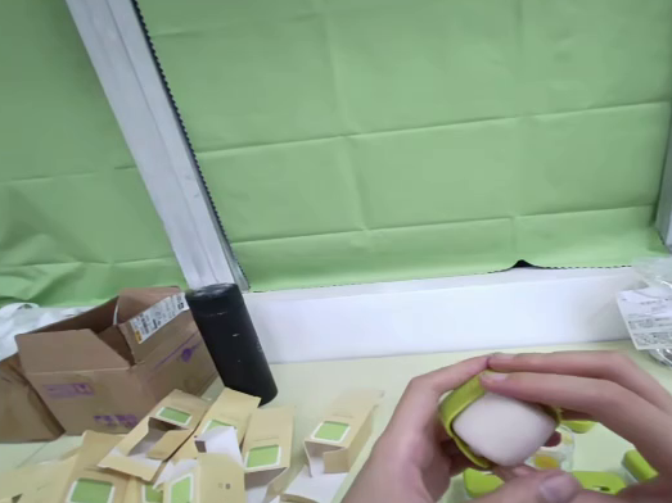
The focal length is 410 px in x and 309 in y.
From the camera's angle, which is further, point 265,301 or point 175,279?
point 175,279

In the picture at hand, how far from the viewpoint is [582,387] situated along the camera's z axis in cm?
13.7

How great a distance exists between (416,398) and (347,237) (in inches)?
20.81

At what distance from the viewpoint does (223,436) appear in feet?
1.34

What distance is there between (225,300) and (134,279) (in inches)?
14.85

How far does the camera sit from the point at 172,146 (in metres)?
0.63

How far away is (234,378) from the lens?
541mm

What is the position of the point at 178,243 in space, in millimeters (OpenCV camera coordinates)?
(-249, -14, 689)

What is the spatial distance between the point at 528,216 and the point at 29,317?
773 mm

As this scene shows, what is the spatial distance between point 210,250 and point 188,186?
13.4 cm

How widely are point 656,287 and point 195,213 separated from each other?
636 millimetres

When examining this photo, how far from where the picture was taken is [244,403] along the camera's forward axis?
0.50 metres

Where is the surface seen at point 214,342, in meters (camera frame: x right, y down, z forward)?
(-0.152, 0.154, 0.523)

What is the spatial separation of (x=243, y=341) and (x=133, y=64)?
50.3cm

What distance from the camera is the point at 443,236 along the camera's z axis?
0.67 meters

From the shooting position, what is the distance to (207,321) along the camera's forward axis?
510 mm

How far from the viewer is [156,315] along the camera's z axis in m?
0.55

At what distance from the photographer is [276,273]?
0.74 metres

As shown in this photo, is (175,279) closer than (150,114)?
No

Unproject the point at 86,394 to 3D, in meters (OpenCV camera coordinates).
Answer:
(-0.312, 0.242, 0.529)
